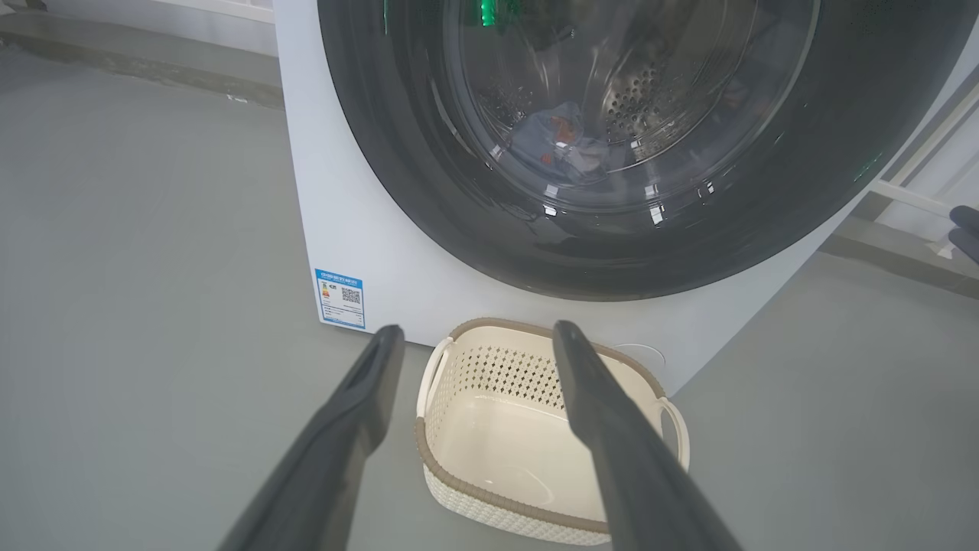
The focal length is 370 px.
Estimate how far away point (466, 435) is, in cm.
49.7
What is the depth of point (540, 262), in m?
0.39
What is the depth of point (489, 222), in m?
0.38
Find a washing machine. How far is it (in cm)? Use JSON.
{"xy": [586, 161], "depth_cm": 40.2}
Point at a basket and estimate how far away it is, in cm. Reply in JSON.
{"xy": [508, 467], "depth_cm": 47.4}
